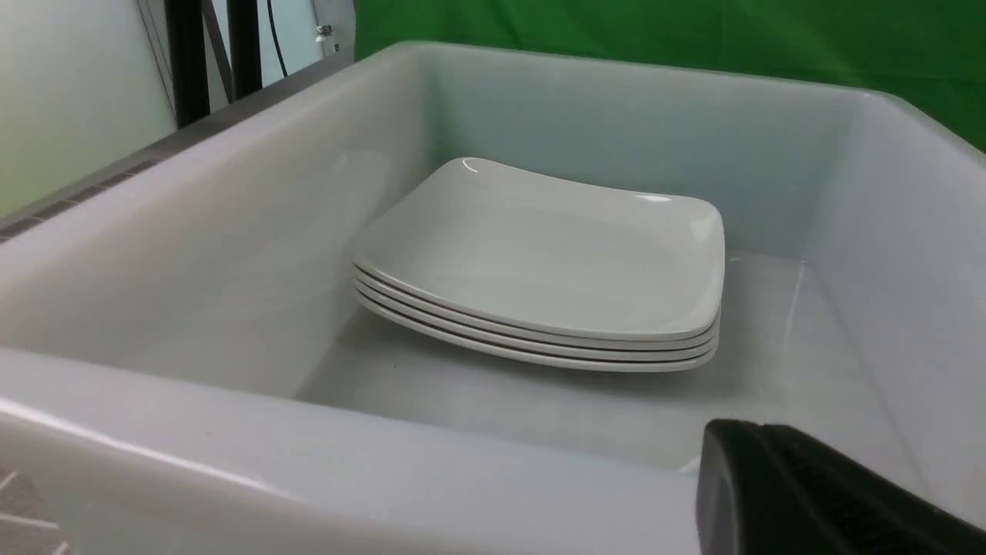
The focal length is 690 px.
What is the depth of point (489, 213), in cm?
55.6
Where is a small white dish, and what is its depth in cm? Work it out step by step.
Pixel: (552, 255)
Edges: (376, 220), (722, 284)
Size in pixels = √((722 - 376)² + (284 - 220)²) = 352 px
True size ≈ 24.4 cm
Depth = focal length × true size / size in pixels = 690 × 24.4 / 352 = 47.8 cm
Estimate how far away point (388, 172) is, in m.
0.532
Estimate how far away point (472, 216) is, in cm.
54.6
